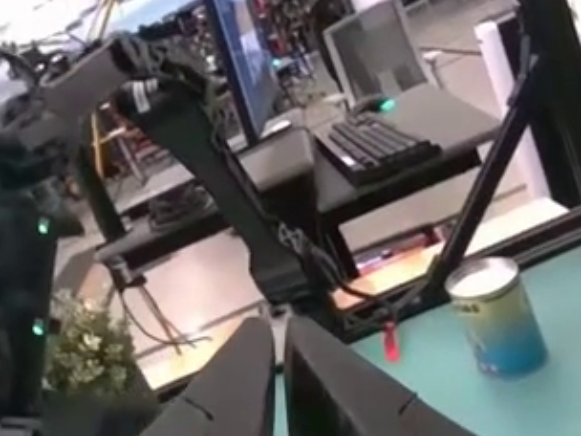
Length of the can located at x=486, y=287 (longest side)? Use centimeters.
11.8
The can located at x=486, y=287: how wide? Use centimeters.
6.0
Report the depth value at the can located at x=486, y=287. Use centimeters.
57.9
